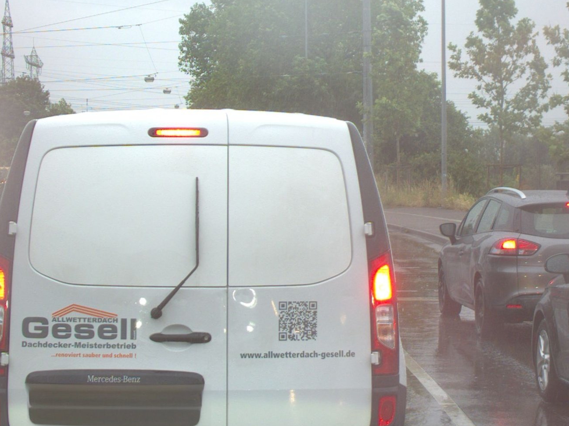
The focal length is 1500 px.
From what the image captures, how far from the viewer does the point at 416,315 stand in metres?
5.83

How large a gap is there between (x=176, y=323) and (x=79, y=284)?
15.8 inches

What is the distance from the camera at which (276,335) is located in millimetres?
5767

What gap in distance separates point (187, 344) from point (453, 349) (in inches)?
40.4

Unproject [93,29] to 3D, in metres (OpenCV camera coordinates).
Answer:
(-0.73, -0.71, 5.78)

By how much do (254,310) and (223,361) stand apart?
9.1 inches

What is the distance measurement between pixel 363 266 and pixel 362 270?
0.02 m

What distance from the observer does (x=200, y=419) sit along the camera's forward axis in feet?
18.8

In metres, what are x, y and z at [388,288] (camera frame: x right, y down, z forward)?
(0.41, 0.29, 5.86)

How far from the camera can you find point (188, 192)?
578 centimetres

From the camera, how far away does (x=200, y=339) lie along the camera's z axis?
18.9ft

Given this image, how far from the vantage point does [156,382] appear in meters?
5.74

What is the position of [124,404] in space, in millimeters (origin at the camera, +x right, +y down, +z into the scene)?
(-615, 733, 5789)

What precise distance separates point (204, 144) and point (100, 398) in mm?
1052

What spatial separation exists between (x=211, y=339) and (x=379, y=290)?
2.92 ft

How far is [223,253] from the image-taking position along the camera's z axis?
227 inches

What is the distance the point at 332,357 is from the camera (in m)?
5.78

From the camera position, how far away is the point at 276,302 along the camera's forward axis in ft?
19.0
